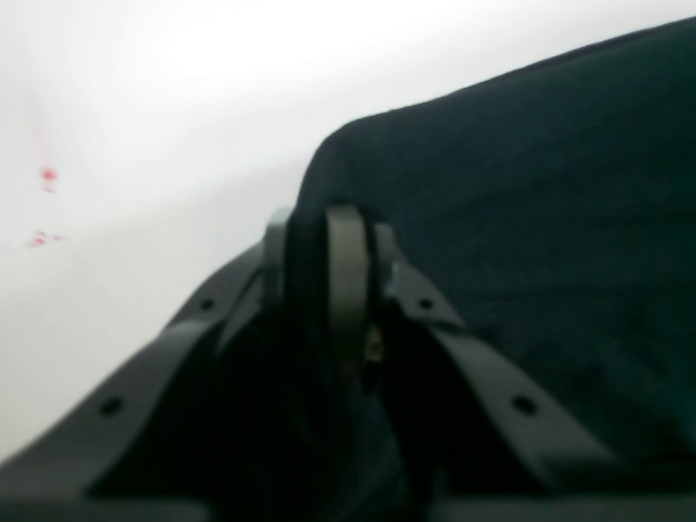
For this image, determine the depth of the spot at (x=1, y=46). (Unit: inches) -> 10.4 inches
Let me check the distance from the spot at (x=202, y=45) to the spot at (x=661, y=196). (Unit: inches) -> 9.2 inches
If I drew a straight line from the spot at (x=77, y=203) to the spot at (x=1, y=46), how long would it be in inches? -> 4.8 inches
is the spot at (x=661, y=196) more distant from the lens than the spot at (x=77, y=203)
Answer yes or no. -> No
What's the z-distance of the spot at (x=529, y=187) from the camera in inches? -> 6.9 inches
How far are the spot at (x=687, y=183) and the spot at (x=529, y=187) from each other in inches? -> 2.3 inches
